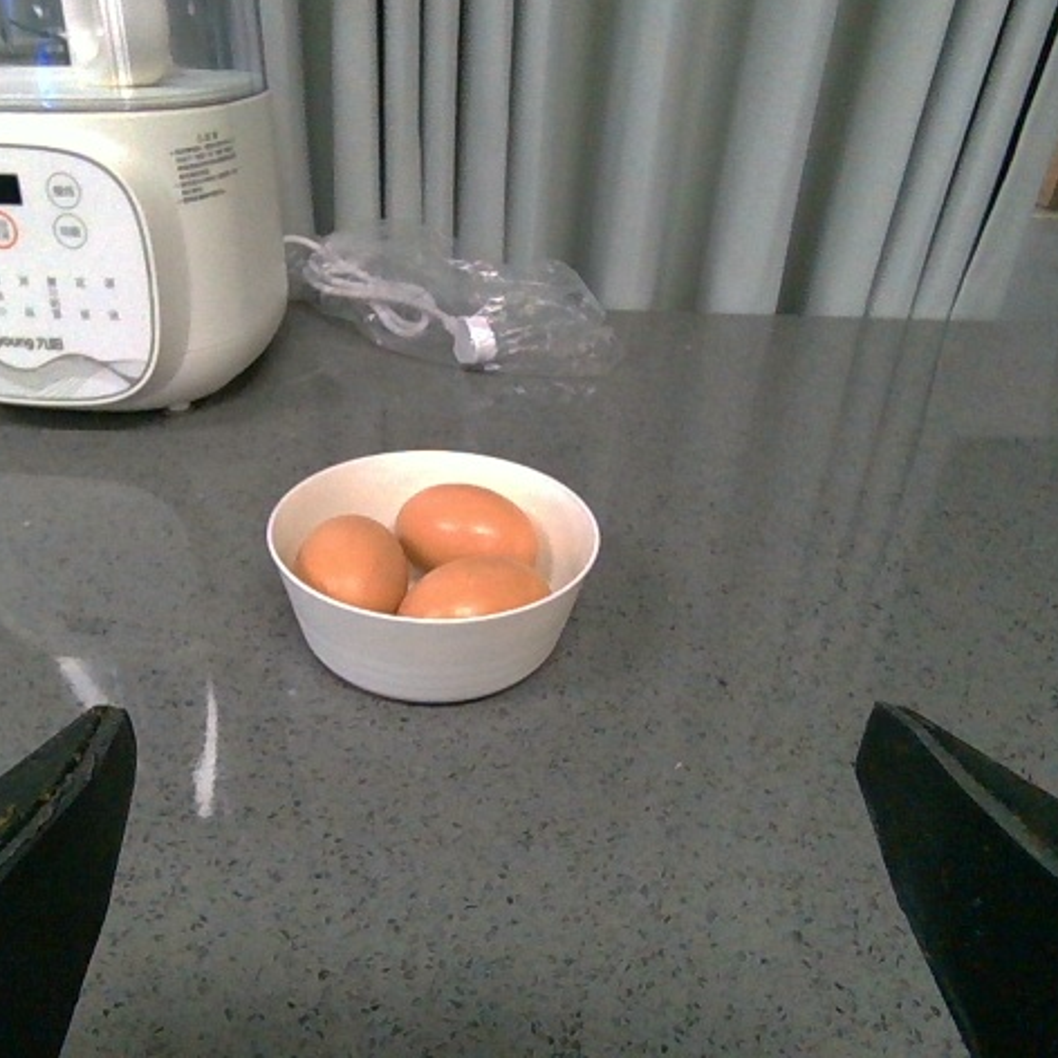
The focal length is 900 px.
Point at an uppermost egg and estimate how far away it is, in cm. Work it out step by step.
Position in the image: (467, 523)
Endpoints: (395, 526), (532, 523)
Apparent span = sqrt((532 - 395)^2 + (526 - 523)^2) = 137 px
True span ≈ 5.3 cm
Depth = focal length * true span / apparent span = 900 * 5.3 / 137 = 34.8 cm
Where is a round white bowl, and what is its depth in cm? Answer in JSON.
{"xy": [433, 633], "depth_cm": 27.7}
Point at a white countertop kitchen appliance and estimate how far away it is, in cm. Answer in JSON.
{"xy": [72, 231], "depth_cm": 43.3}
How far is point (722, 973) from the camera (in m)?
0.226
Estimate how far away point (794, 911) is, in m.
0.242
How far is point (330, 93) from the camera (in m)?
0.652
